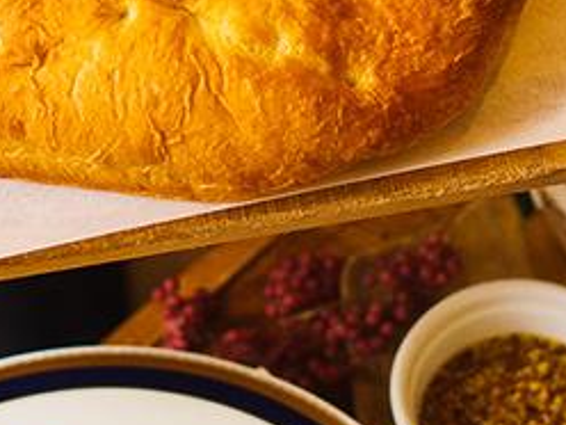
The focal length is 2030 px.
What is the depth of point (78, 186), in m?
0.612
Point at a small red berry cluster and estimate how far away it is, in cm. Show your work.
Pixel: (313, 314)
Opposite edges: (165, 343), (457, 273)
Size in pixels = √((457 - 165)² + (343 - 273)²) = 300 px
Physical size ≈ 11.2 cm
Depth = focal length × physical size / size in pixels = 2030 × 11.2 / 300 = 75.8 cm
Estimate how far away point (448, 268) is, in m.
0.755
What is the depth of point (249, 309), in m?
0.781
